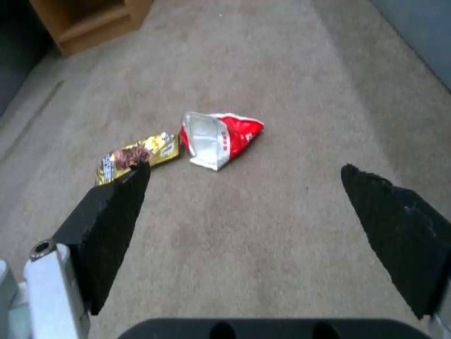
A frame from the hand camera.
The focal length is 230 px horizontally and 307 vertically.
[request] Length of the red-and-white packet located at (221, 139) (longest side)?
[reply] 13.6 centimeters
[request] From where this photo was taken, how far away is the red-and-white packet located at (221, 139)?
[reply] 41.5 centimeters
